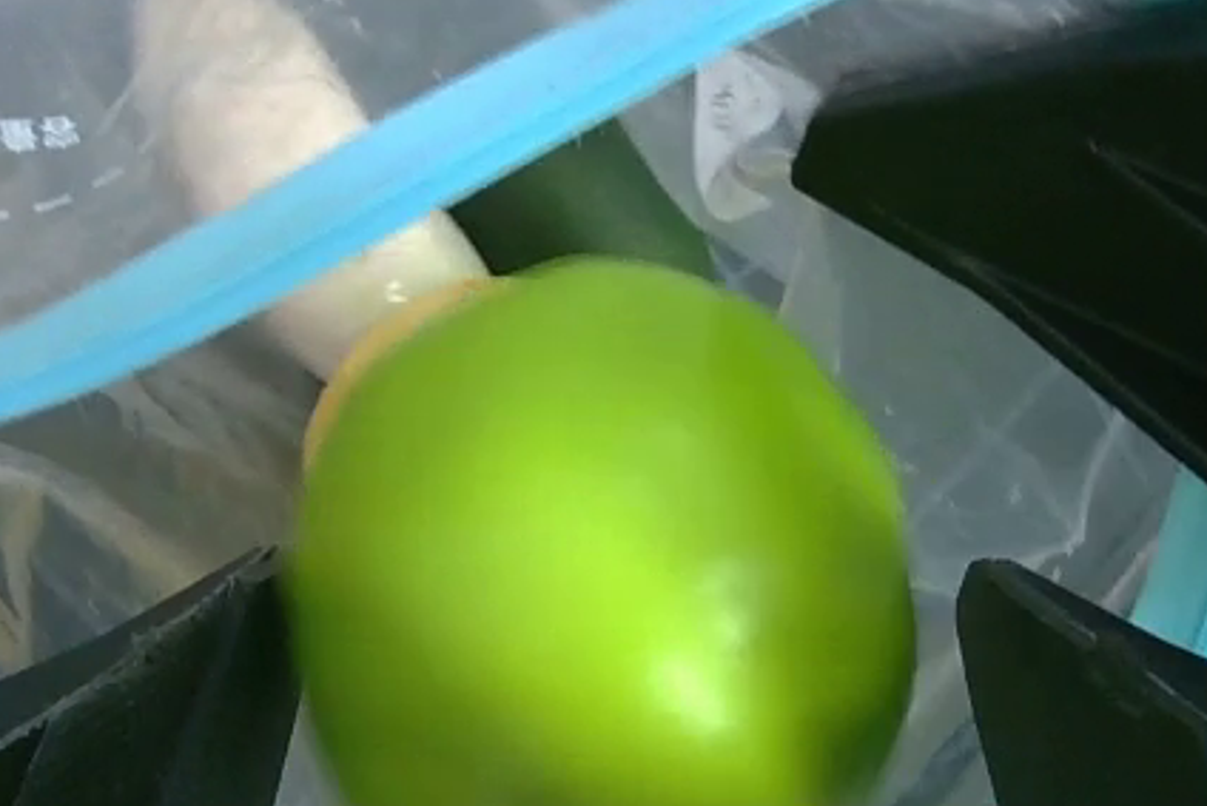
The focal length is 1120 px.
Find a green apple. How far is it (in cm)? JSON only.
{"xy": [596, 582], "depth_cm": 11.6}
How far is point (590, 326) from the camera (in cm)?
13.0
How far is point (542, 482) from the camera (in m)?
0.118
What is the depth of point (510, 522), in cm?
11.7
